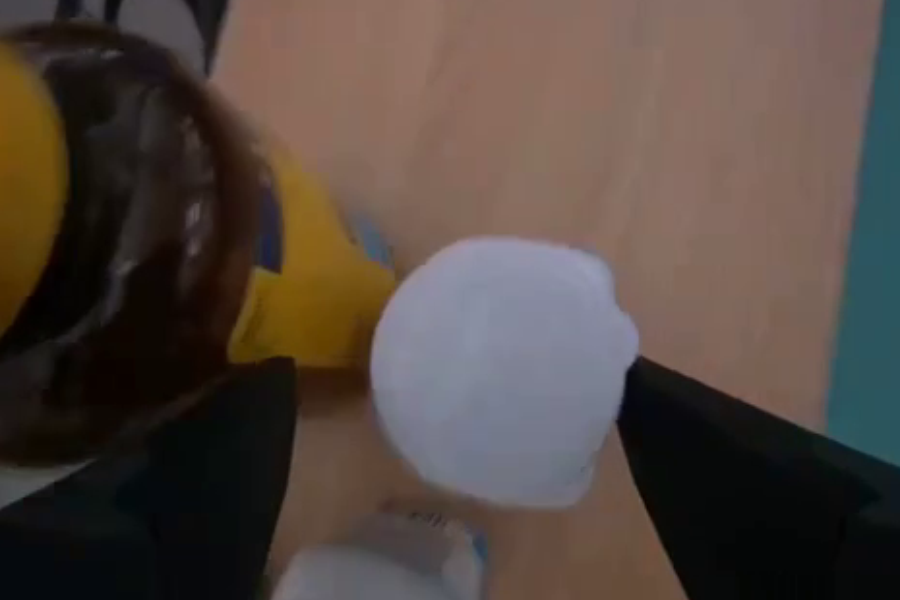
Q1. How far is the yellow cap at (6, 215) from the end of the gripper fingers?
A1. 72 mm

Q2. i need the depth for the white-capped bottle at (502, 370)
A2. 97 mm

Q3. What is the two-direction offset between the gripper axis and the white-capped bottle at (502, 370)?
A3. 6 mm to the right; 9 mm up

